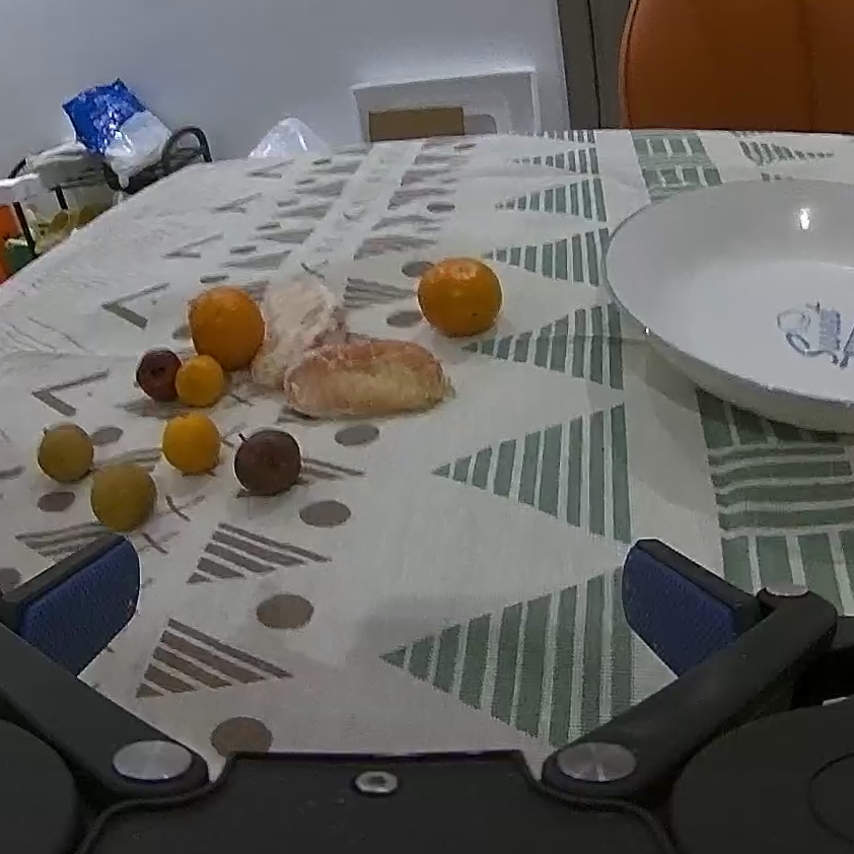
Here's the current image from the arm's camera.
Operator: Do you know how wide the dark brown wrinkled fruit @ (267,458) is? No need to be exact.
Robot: 1 inch
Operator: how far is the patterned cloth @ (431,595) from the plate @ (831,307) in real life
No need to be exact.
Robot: 9 inches
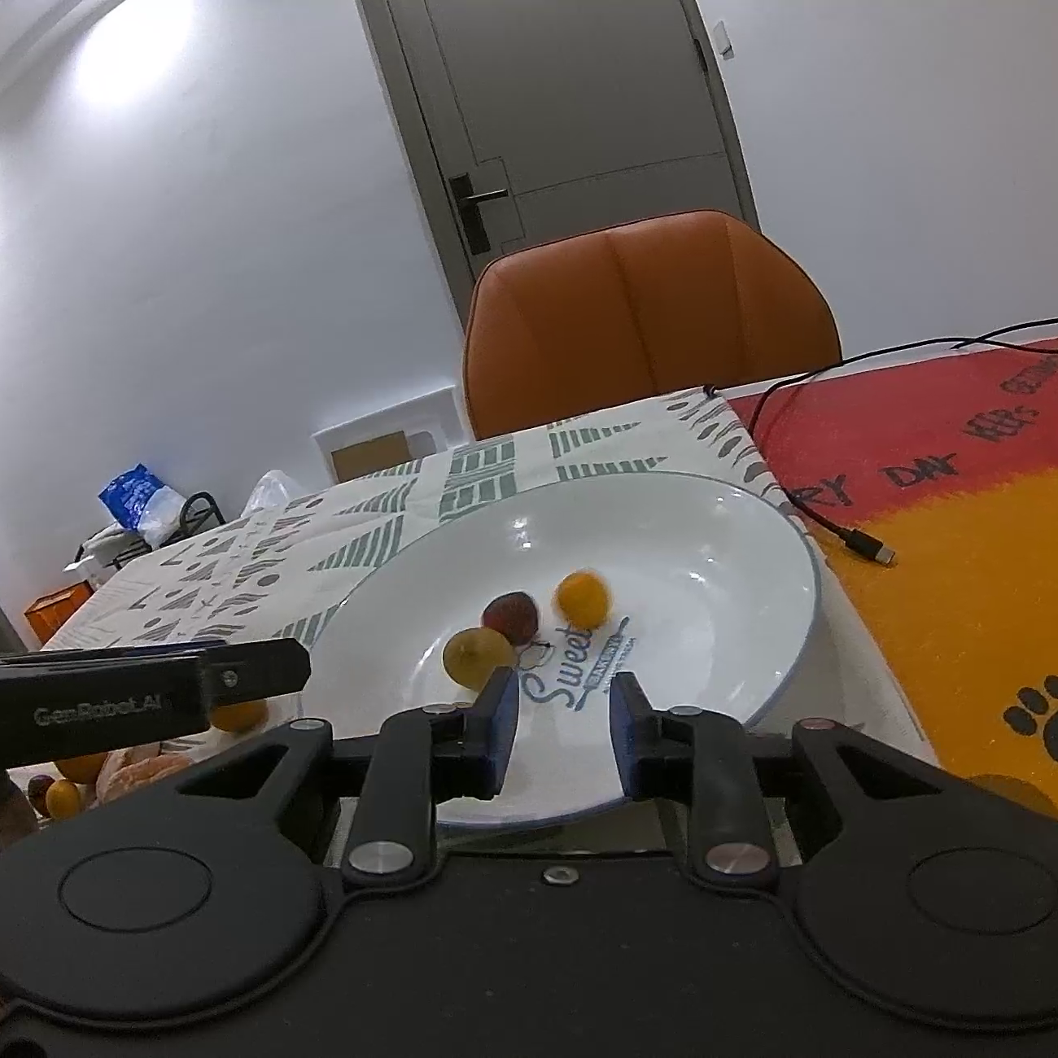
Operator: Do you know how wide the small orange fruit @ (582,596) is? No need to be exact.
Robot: 1 inch
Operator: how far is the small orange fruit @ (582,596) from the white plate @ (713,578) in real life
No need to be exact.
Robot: 2 inches
